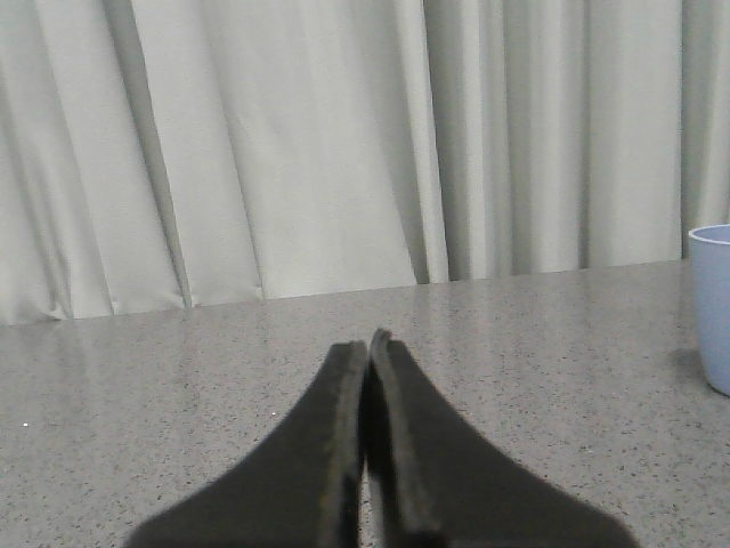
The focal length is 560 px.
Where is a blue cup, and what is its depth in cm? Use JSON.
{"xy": [708, 240], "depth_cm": 35.8}
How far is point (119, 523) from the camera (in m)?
0.29
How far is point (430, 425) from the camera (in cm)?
8.2
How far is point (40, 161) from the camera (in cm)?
65.5
